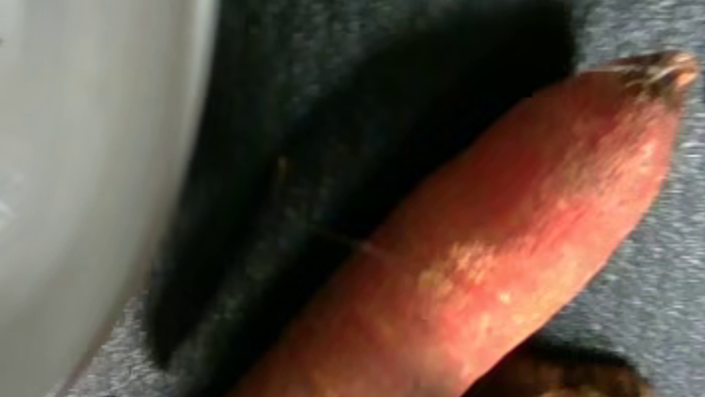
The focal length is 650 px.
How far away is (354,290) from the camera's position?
0.264 ft

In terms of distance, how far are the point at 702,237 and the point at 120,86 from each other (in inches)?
3.11

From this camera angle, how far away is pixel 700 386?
109 millimetres

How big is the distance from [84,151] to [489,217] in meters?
0.049

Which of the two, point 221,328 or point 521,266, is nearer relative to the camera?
point 521,266

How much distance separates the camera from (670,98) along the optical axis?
0.069 m

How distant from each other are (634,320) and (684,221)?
1.8cm

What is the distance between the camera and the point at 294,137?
0.081 metres

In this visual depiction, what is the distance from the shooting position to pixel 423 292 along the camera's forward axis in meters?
0.075

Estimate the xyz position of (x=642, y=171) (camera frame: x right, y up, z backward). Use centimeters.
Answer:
(3.0, 0.3, -7.0)

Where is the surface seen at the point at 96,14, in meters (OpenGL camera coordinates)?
(-0.029, 0.020, -0.069)

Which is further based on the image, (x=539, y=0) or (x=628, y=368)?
(x=628, y=368)

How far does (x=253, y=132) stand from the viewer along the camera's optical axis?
3.17 inches

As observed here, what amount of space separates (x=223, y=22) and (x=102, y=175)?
2.5 cm

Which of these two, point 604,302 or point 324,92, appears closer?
point 324,92

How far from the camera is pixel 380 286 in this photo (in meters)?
0.078

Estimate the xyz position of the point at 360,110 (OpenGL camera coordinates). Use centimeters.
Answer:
(0.1, 1.1, -8.0)

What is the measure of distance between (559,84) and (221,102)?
1.54 inches

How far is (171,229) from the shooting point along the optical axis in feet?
0.287

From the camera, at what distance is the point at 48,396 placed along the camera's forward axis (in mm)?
85

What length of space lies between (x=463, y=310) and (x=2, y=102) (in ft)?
0.198
